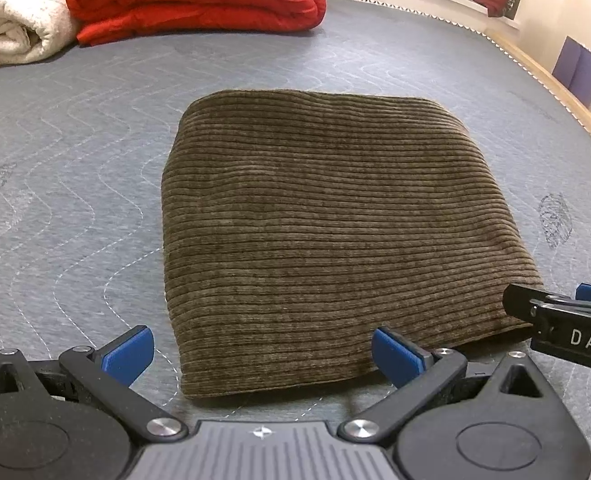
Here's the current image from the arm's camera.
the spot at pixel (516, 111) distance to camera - 62 centimetres
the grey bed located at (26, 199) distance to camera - 28 centimetres
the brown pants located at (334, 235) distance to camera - 21 centimetres
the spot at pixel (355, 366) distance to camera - 19 centimetres
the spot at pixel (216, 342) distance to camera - 17 centimetres
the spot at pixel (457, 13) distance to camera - 108 centimetres
